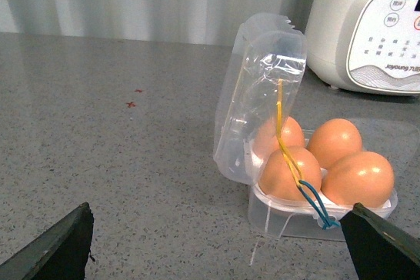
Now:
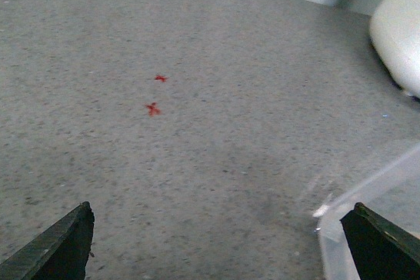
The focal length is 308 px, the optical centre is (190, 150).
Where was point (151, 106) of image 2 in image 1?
[130, 103]
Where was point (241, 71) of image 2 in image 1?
[199, 84]
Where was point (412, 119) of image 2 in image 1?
[335, 100]
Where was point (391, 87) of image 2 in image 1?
[322, 86]
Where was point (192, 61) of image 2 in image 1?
[163, 82]
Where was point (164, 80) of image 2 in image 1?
[140, 91]
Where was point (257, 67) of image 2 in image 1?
[212, 82]
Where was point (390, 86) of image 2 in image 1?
[321, 86]
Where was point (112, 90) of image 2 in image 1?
[103, 98]
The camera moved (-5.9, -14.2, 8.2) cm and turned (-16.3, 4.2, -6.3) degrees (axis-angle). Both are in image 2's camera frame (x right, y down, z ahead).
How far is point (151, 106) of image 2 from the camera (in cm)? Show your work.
In image 1: (130, 103)
Lens distortion: small
Without the rotation = (130, 103) rotated by (16.3, -4.2, 6.3) degrees = (111, -4)
Shift in y = -4 - 106 = -110 px
Pixels from centre = -4 - 150 = -154 px
Depth = (focal length * move down - pixels from centre * move ahead) / shift = (308 * (-14.2) - (-154) * 8.2) / (-110) = (-4373.6 - (-1262.8)) / (-110) = -3110.8 / (-110) = 28.3 cm
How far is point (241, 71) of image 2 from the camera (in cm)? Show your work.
In image 1: (199, 84)
Lens distortion: small
Without the rotation = (199, 84) rotated by (16.3, -4.2, 6.3) degrees = (189, -16)
Shift in y = -16 - 71 = -87 px
Pixels from centre = -16 - 150 = -166 px
Depth = (focal length * move down - pixels from centre * move ahead) / shift = (308 * (-14.2) - (-166) * 8.2) / (-87) = (-4373.6 - (-1361.2)) / (-87) = -3012.4 / (-87) = 34.6 cm
